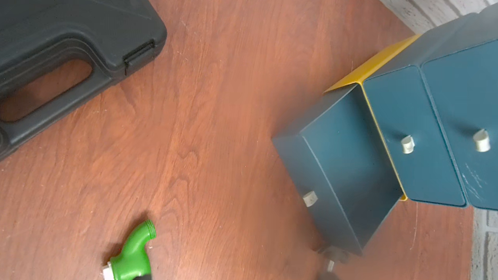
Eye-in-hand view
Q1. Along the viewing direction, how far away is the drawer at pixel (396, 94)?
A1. 0.326 metres

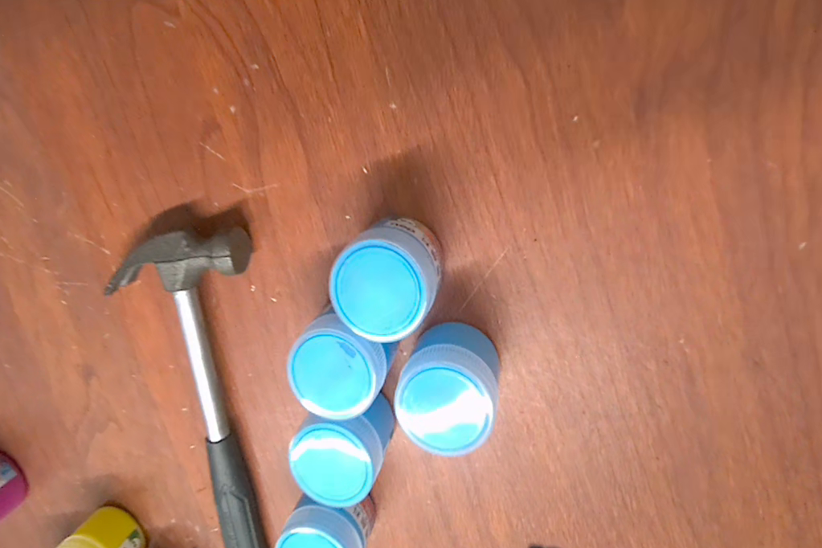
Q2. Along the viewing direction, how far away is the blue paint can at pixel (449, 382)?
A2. 0.169 metres

